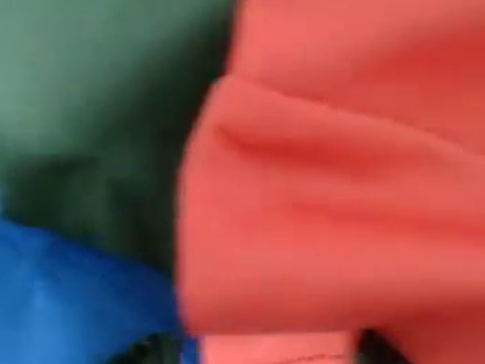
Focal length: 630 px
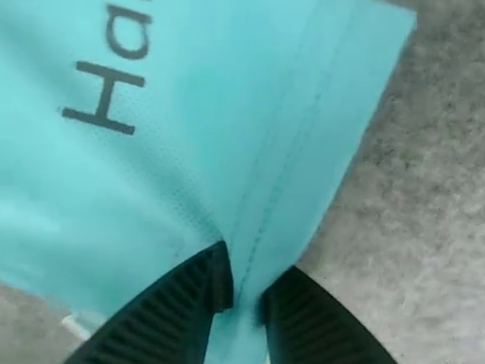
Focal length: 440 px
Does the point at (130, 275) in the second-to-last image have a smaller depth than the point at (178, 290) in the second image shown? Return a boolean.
False
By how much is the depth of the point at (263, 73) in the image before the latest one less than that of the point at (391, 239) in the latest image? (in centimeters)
3.2 centimetres
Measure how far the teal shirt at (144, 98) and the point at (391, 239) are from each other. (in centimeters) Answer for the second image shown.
9.9 centimetres
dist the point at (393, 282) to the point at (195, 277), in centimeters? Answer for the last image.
8.9 centimetres
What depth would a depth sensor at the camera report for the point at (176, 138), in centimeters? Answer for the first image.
13.1 centimetres
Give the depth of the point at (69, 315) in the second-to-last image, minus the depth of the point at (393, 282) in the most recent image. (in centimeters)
-5.2 centimetres
